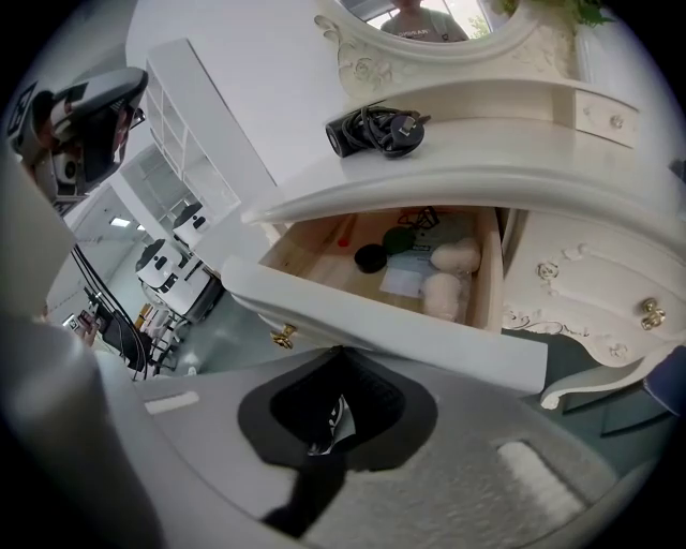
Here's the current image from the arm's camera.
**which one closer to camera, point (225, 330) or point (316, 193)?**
point (316, 193)

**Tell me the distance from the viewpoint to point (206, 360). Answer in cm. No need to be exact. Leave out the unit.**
127

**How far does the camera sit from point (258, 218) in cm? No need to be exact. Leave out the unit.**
27

